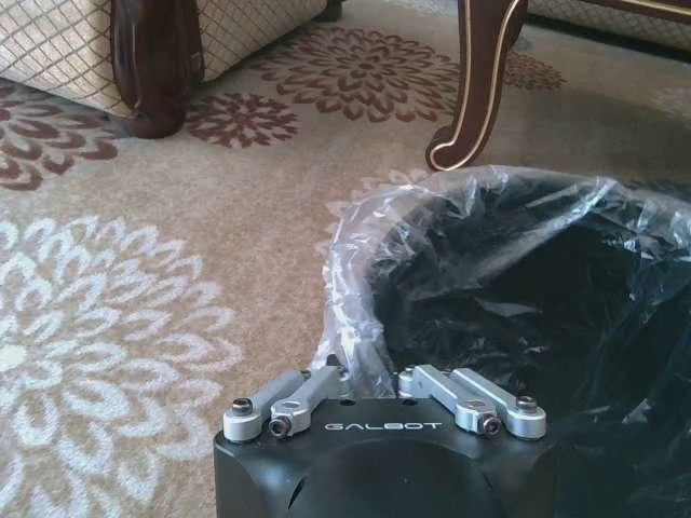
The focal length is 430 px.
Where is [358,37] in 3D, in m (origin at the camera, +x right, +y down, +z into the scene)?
(0.035, -0.656, 1.214)

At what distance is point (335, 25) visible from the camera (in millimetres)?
1261

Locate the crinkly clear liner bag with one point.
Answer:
(356, 292)

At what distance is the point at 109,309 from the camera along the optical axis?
0.48 m

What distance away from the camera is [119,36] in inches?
22.86

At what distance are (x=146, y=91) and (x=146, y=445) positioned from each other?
52.0 cm

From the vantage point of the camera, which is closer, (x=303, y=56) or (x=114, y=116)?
(x=114, y=116)

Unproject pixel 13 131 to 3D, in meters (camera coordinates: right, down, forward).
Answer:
(-0.546, -0.220, 0.690)

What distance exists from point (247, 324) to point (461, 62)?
19.97 inches

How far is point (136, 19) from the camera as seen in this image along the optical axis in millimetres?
581

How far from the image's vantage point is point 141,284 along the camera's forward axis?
0.51 meters

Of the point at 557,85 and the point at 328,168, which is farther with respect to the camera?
the point at 557,85

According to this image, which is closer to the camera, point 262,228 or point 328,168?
point 262,228

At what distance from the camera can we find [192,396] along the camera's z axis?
16.68 inches

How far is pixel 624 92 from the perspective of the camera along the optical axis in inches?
46.71

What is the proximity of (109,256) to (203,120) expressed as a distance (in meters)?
0.37

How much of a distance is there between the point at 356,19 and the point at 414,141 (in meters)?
0.73

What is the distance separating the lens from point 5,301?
0.47m
